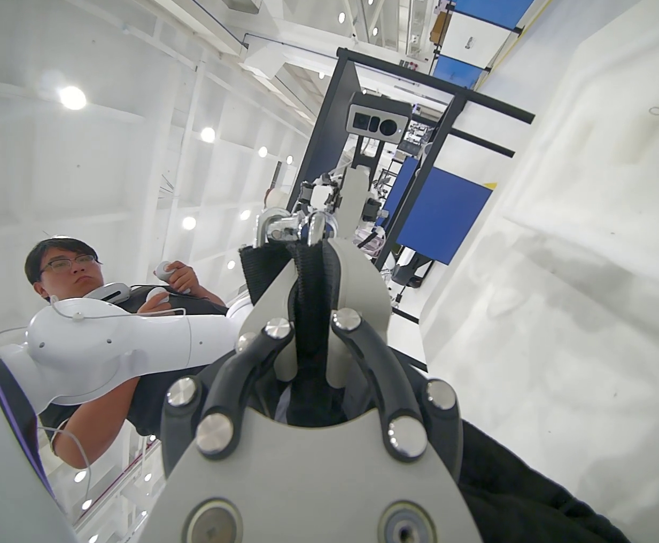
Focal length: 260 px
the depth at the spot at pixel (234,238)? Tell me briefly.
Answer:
Approximately 534 cm.
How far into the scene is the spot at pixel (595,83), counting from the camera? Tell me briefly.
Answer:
24 cm from the camera.
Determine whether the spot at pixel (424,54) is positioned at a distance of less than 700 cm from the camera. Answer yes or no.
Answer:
Yes
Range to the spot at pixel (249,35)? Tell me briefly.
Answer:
Depth: 335 cm.
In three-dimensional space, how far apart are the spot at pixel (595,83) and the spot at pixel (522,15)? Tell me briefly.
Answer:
It's about 373 cm.
